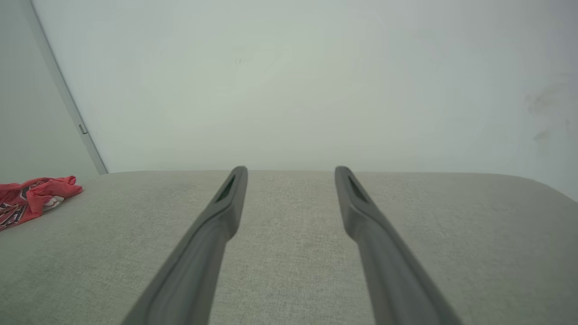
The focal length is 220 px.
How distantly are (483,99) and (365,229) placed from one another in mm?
629

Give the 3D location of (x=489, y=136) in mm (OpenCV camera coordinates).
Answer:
(497, -60, 528)

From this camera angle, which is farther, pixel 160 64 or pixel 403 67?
pixel 160 64

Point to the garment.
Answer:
(32, 196)

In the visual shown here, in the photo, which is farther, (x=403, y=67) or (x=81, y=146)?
(x=81, y=146)

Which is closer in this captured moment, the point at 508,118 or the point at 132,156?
the point at 508,118

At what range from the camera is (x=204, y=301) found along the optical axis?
63 mm

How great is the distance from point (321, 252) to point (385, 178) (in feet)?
0.75

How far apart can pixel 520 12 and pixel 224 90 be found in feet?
2.32

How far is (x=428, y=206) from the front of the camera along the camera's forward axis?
333mm

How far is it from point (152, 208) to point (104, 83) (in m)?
0.60

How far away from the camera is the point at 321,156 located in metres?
0.65

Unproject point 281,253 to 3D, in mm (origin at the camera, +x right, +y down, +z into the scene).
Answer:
(-8, 115, 273)

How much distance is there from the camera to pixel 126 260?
28.8cm

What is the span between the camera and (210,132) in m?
0.70

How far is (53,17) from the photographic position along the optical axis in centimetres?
65.7

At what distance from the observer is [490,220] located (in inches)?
11.52

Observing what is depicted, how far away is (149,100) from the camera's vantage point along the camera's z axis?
0.70 m
